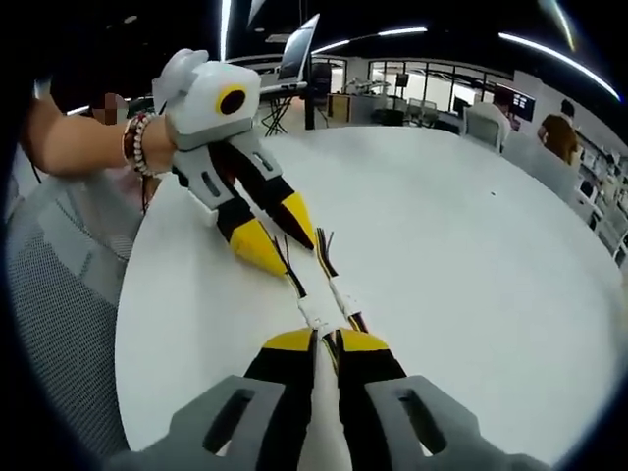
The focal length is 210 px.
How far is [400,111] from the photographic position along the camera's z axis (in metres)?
3.869

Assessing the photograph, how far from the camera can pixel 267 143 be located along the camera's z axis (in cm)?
47.9

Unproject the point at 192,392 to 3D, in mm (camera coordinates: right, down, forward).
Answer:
(-86, 102, 90)

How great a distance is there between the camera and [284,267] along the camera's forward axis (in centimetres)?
15.5

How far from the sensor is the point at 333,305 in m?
0.149

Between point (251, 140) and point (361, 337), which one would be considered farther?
point (251, 140)

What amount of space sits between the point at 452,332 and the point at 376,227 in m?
0.132

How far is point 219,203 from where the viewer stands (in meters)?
0.141

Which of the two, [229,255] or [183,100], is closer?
[183,100]

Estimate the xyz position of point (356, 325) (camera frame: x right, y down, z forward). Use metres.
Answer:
(0.024, 0.059, 0.132)

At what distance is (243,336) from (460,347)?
159mm

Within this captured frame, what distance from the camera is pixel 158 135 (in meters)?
0.131

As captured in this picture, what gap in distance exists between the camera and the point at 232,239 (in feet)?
0.477

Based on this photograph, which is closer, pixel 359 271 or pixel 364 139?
pixel 359 271

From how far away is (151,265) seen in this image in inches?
6.78

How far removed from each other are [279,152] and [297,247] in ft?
0.998

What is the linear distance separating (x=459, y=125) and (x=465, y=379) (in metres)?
4.712

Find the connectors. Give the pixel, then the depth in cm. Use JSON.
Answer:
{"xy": [315, 314], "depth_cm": 14.3}
